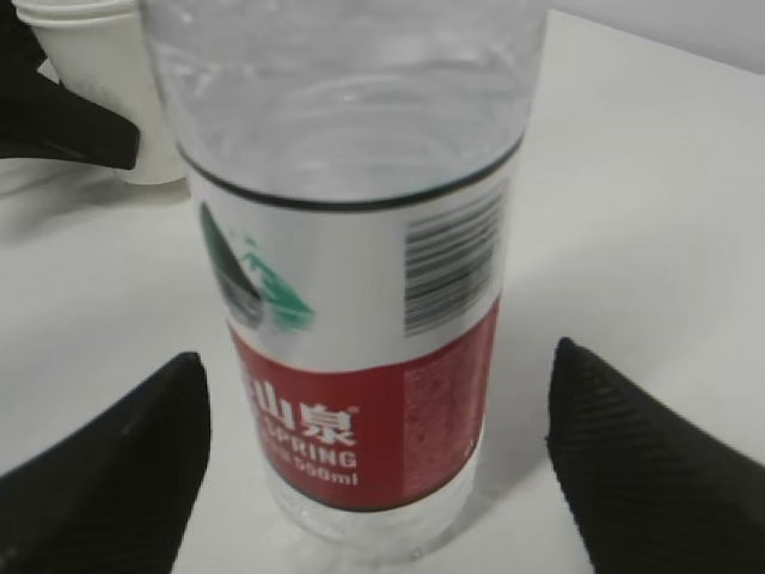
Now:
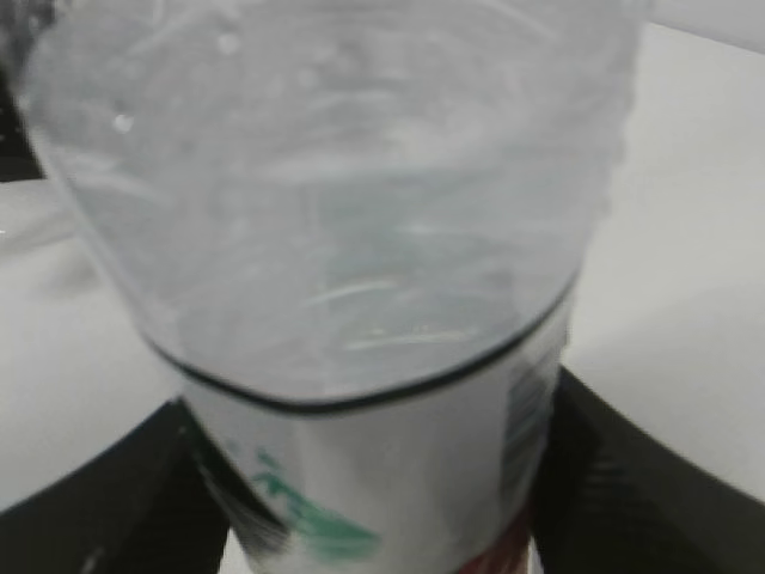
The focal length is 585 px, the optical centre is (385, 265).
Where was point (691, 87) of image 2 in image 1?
[576, 62]
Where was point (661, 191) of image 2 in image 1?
[547, 148]
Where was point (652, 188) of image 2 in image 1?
[540, 145]
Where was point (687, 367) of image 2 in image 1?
[561, 281]
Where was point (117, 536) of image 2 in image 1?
on the gripper
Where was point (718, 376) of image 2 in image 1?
[584, 286]
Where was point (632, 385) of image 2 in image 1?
[519, 296]
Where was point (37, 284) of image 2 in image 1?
out of view
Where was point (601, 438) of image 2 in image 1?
on the gripper
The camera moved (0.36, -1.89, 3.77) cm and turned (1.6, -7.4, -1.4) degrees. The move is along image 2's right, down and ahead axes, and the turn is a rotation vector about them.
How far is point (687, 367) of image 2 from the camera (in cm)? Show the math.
In image 1: (561, 281)
Lens distortion: small
Without the rotation = (561, 281) rotated by (-1.6, 7.4, 1.4) degrees = (647, 304)
Parallax in y = 304 - 367 = -63 px
Pixels from centre = 304 - 265 = 39 px
Depth = (focal length * move down - pixels from centre * move ahead) / parallax = (585 * (-1.89) - 39 * 3.77) / (-63) = (-1105.65 - 147.03) / (-63) = -1252.68 / (-63) = 19.9 cm
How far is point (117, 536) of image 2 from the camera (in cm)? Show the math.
In image 1: it moves with the camera, so can't triangulate
Estimated depth ≈ 6.4 cm
